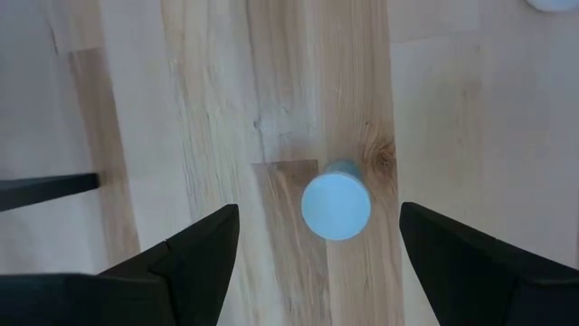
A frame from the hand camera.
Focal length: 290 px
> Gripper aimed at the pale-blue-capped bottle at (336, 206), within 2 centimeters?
Yes
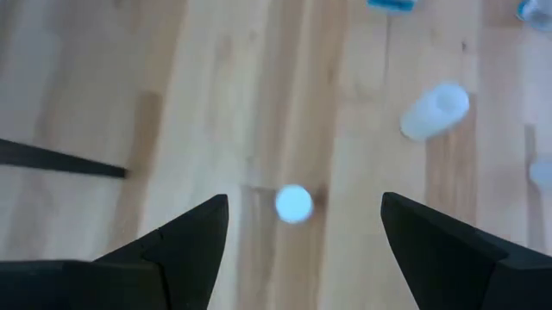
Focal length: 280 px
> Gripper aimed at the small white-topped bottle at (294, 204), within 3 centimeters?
No
